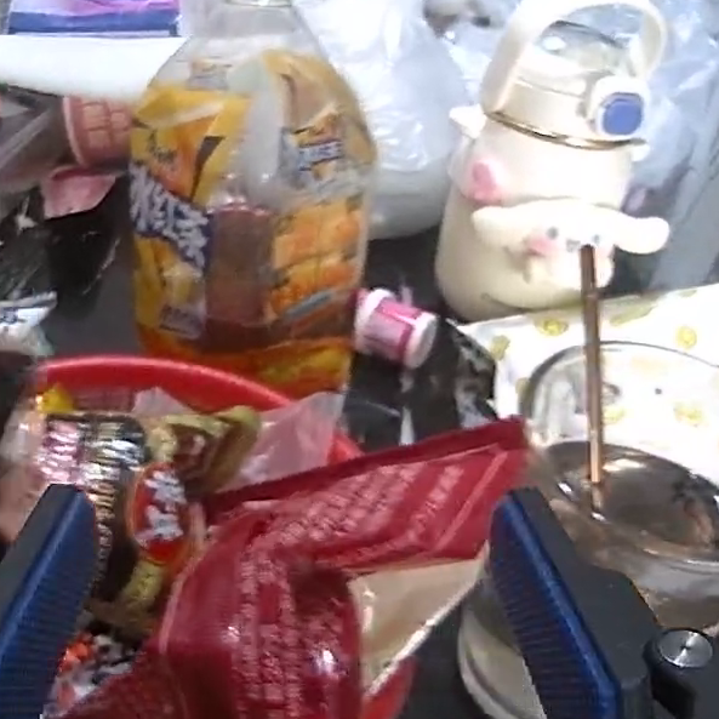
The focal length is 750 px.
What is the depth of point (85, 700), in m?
0.15
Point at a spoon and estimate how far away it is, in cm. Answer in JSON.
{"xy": [594, 382], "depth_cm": 20.6}
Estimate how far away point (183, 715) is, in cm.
13.4
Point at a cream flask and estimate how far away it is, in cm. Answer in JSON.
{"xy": [553, 177], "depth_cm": 33.9}
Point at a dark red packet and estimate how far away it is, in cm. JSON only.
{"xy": [298, 565], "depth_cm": 14.1}
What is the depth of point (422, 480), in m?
0.16
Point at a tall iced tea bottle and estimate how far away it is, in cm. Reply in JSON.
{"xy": [250, 201], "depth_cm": 25.7}
